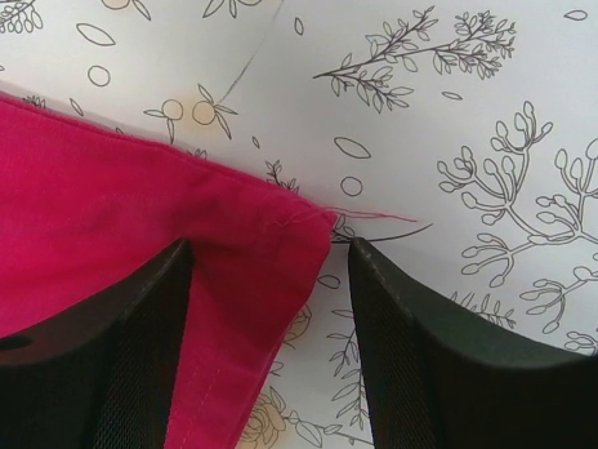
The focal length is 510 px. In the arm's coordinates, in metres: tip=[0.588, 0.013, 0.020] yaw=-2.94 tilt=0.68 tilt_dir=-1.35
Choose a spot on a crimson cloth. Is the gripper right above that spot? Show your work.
Crimson cloth: at (8, 209)
Going straight down, the gripper lands at: (269, 245)
Gap right in the picture ≈ -0.078 m
Gap up in the picture ≈ 0.011 m
Picture right, in the arm's axes = (cos(yaw), sin(yaw)) = (cos(-2.94), sin(-2.94)) = (-0.980, -0.200)
Picture up, in the arm's axes = (-sin(yaw), cos(yaw)) = (0.200, -0.980)
Move = gap right × picture right + gap up × picture up = -0.078 × (-0.980, -0.200) + 0.011 × (0.200, -0.980) = (0.079, 0.005) m
New position = tip + move = (0.588, 0.013) + (0.079, 0.005) = (0.667, 0.018) m
Length of the move = √(0.079² + 0.005²) = 0.079 m
Lined up (within 0.02 m)? 0.079 ≥ 0.02, so no
